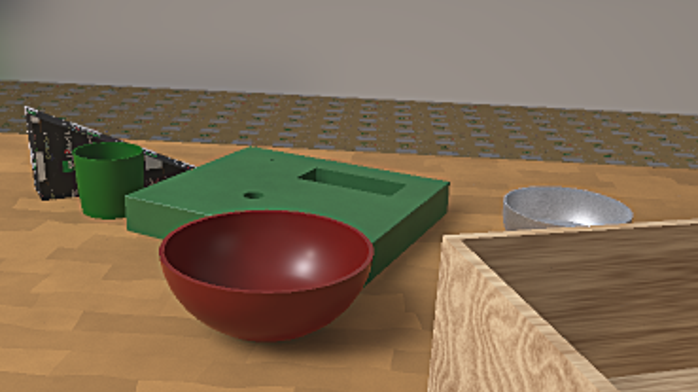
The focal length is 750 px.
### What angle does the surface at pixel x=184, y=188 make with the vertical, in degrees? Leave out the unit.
90

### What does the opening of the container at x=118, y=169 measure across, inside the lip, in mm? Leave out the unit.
55

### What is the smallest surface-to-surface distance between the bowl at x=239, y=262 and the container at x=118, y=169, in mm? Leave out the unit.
153

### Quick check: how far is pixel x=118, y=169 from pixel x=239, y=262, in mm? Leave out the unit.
172

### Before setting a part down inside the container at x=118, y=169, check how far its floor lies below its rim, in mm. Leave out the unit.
50

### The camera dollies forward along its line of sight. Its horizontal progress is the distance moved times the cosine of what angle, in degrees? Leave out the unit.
19

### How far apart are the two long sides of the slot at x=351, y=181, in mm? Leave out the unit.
38

